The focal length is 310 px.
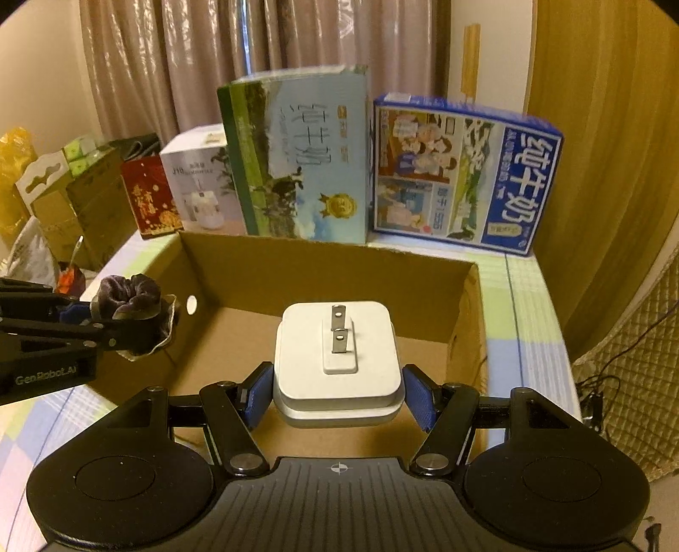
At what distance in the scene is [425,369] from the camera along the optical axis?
0.35 metres

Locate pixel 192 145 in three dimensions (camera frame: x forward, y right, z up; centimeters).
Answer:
(43.2, -23.4, 23.8)

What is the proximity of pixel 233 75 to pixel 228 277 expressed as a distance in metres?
1.24

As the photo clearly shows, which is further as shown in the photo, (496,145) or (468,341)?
(496,145)

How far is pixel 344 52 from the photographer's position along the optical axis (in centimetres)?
98.2

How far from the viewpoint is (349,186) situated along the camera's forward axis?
1.468ft

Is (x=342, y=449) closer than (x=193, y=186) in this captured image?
Yes

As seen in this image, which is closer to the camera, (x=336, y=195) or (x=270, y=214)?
(x=336, y=195)

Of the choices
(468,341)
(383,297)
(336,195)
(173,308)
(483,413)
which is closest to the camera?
(483,413)

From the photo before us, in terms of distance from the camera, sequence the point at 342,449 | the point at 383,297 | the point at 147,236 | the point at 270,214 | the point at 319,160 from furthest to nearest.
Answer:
the point at 147,236 → the point at 270,214 → the point at 319,160 → the point at 383,297 → the point at 342,449

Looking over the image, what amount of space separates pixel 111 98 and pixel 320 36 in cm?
124.8

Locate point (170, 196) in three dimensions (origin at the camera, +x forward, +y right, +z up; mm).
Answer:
(516, -314, 183)

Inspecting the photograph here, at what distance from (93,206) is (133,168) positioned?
73.9 centimetres

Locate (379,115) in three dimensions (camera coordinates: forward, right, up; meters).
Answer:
(0.398, 0.058, 0.252)

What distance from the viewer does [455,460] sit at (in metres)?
0.06

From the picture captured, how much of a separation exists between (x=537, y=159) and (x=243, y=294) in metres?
0.46

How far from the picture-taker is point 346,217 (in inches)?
19.24

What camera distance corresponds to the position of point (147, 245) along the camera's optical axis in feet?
1.82

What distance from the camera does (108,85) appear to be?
113.7 cm

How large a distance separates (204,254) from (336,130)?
23.4 cm

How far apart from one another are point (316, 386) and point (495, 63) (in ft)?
2.43

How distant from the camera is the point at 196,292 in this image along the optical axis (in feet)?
1.31

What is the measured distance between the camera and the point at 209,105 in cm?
123.8
